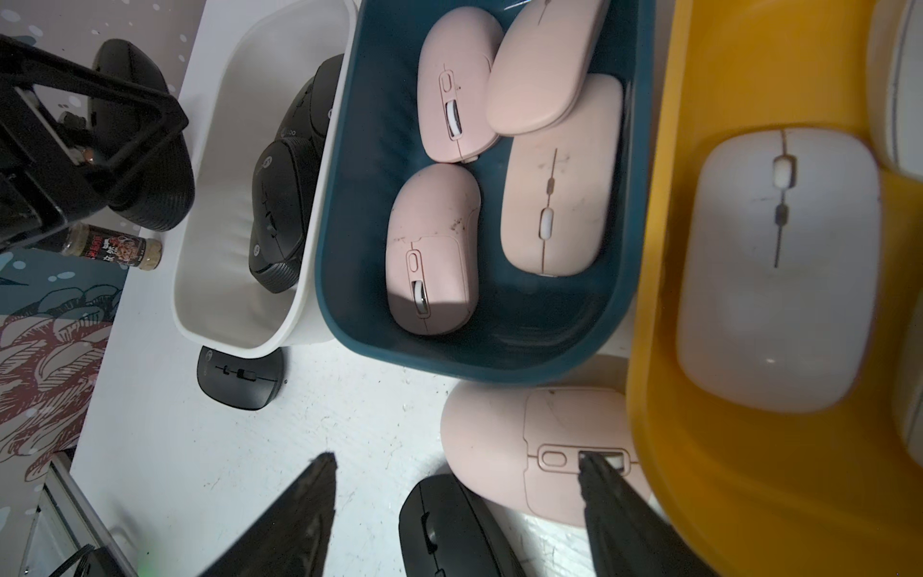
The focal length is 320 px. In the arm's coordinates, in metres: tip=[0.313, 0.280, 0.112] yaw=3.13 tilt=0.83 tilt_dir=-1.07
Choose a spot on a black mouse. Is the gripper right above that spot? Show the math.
Black mouse: at (444, 525)
Spot straight below the gripper: (523, 433)
Gap right in the image: about -0.050 m
Gap up in the image: about -0.050 m
Image right, in the arm's axes = (cos(yaw), sin(yaw)) = (cos(3.13), sin(3.13)) = (-1.000, 0.012)
Image up, in the arm's axes = (-sin(yaw), cos(yaw)) = (-0.012, -1.000)
Move = gap right * image right + gap up * image up = -0.050 * (-1.000, 0.012) + (-0.050) * (-0.012, -1.000) = (0.051, 0.049) m
Goal = tip + move = (0.313, 0.280) + (0.051, 0.049) = (0.364, 0.329) m
Length of the move = sqrt(0.051^2 + 0.049^2) = 0.071 m
Lined up (within 0.02 m)? 0.071 >= 0.02, so no
